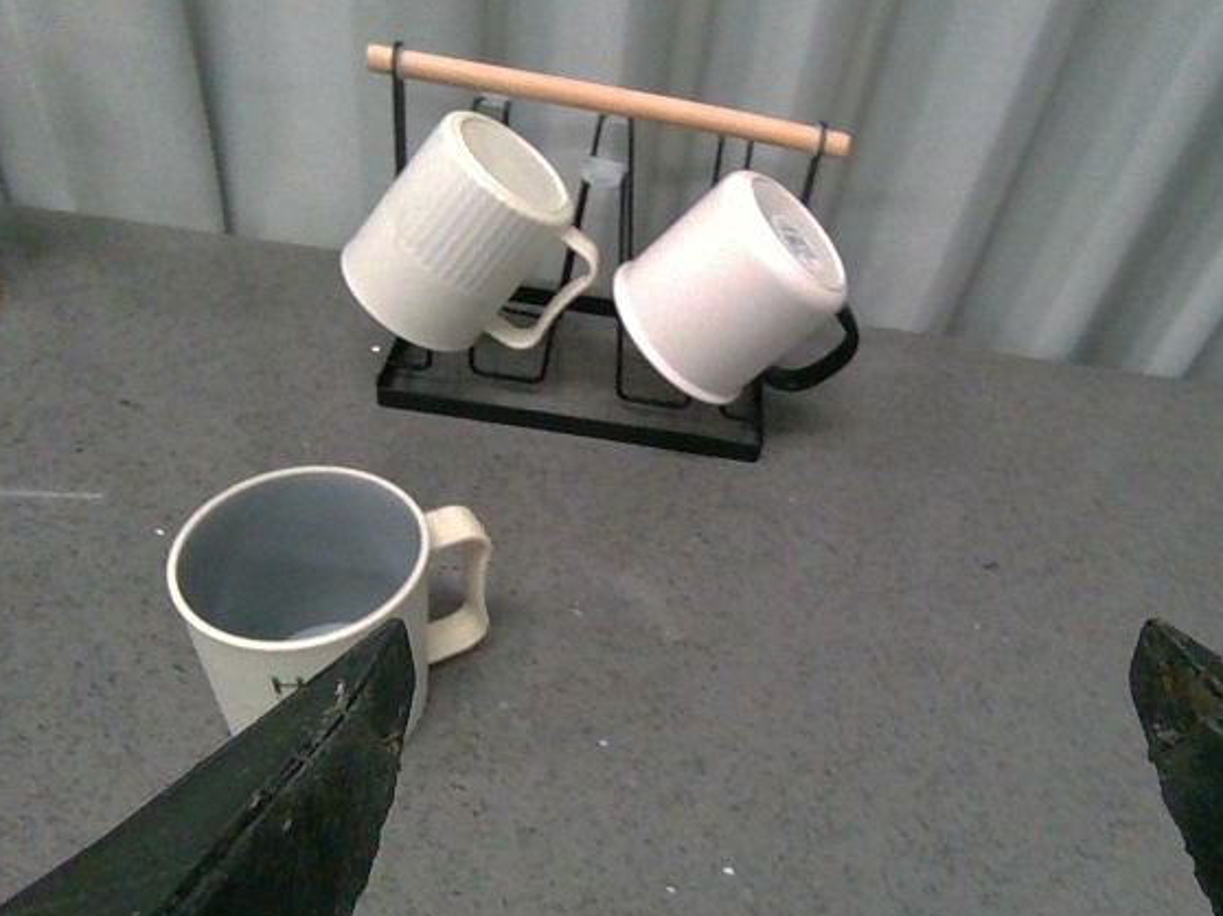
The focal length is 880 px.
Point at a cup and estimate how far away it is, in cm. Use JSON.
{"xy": [476, 207], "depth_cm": 40.3}
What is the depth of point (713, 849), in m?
0.339
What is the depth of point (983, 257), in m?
0.672
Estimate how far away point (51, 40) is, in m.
0.513
